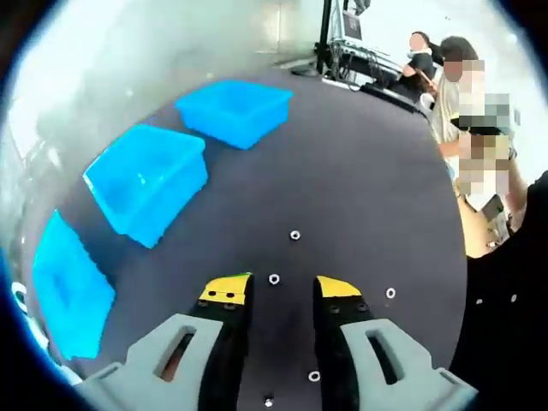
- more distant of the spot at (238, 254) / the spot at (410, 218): the spot at (410, 218)
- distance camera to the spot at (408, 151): 0.268 meters
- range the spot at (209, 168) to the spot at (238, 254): 0.121 meters
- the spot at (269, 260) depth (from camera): 0.148 meters
